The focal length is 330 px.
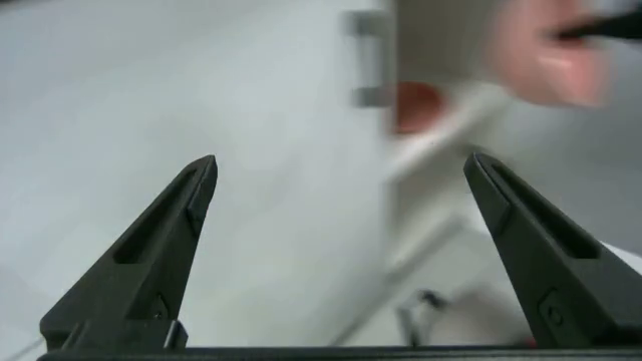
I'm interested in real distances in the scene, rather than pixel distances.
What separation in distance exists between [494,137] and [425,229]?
0.824 feet

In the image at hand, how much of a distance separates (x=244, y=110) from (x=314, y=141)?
3.51 inches

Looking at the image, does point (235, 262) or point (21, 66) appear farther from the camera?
point (235, 262)

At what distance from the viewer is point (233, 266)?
332 millimetres

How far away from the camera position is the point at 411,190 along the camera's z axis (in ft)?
2.788

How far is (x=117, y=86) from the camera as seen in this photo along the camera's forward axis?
193 mm

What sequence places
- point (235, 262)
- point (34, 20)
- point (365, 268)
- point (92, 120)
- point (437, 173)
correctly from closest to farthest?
point (34, 20), point (92, 120), point (235, 262), point (365, 268), point (437, 173)

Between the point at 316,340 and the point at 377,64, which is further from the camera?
the point at 316,340

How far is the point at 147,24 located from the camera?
18.7 centimetres

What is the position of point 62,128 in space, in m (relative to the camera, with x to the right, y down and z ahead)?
(-0.148, -0.035, 0.185)

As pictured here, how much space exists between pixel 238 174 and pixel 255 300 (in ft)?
0.568

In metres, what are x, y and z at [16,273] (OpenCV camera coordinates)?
(-0.194, 0.053, 0.207)

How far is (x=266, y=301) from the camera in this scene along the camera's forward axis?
39.8 cm

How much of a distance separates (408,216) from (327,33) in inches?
23.30

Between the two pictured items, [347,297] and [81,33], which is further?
[347,297]

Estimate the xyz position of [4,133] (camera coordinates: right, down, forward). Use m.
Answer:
(-0.167, -0.029, 0.170)

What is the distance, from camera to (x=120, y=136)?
207 mm

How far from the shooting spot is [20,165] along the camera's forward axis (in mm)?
181

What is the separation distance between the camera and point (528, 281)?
92 mm

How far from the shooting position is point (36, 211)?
0.197 m

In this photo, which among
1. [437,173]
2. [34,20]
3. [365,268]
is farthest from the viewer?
[437,173]

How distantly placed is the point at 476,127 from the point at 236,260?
2.046 feet

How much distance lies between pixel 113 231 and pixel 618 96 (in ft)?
2.349
